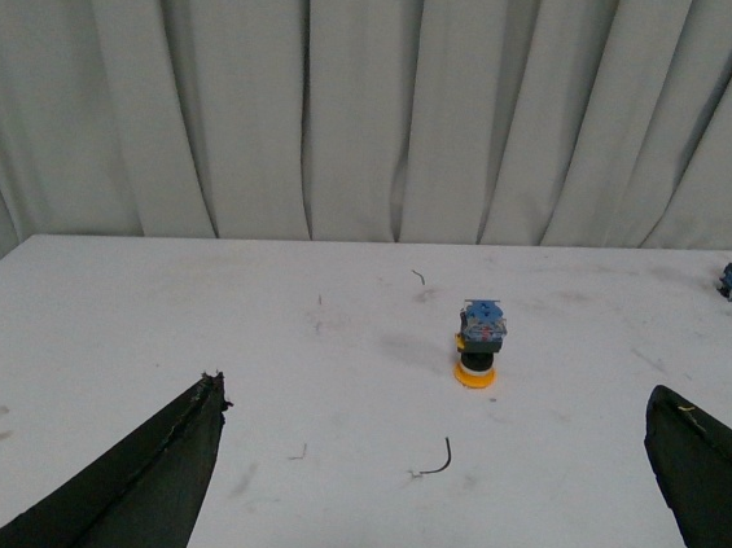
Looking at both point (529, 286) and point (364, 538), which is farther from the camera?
point (529, 286)

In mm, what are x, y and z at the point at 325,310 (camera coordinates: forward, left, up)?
(572, 44, -40)

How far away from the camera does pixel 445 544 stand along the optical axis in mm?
342

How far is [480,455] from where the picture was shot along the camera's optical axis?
15.96 inches

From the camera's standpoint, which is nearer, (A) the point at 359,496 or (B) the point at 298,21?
(A) the point at 359,496

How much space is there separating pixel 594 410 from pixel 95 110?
2.024ft

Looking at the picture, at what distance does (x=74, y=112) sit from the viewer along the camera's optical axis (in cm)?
59.9

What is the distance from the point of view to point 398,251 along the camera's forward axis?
27.12 inches

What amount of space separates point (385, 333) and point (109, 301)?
309mm

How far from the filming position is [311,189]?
25.71 inches

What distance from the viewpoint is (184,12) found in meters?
0.54

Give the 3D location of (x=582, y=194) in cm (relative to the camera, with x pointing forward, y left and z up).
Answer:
(64.6, -27.5, 10.0)

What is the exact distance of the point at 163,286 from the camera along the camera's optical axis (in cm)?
60.2

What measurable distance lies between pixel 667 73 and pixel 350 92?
350 mm

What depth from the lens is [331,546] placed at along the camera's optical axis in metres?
0.34

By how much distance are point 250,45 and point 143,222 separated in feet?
0.91

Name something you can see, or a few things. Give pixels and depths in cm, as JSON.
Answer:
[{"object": "yellow button", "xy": [480, 343], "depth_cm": 44.3}]

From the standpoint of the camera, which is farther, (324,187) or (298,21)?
(324,187)
